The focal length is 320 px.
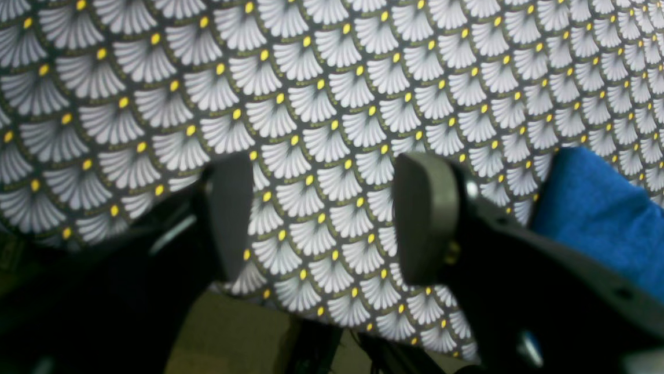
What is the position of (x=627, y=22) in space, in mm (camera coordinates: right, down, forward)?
(249, -138, 265)

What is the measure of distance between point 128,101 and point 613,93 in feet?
1.201

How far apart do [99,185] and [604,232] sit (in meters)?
0.341

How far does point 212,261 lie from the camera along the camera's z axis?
88 mm

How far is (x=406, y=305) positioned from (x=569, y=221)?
0.443 feet

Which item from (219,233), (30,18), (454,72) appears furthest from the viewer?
(454,72)

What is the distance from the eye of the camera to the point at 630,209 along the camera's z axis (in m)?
0.243

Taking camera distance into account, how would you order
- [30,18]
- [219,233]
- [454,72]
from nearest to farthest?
[219,233], [30,18], [454,72]

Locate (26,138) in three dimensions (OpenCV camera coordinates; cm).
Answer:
(-16.7, -2.6, 16.7)

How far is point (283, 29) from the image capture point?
19.8 cm

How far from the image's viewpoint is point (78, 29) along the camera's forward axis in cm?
17.0

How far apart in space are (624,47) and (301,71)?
0.277 m

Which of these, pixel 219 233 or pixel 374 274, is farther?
pixel 374 274

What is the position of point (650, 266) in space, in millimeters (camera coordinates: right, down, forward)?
(259, 65, 255)

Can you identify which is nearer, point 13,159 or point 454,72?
point 13,159

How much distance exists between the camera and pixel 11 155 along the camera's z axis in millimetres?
165

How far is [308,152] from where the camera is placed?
0.680 feet

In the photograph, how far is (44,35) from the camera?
16.6 cm

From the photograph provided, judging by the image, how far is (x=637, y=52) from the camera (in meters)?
0.270

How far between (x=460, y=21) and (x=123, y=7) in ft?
0.709

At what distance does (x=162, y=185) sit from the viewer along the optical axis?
0.611ft

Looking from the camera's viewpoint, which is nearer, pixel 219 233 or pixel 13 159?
pixel 219 233

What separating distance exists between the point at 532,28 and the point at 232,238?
27.2cm
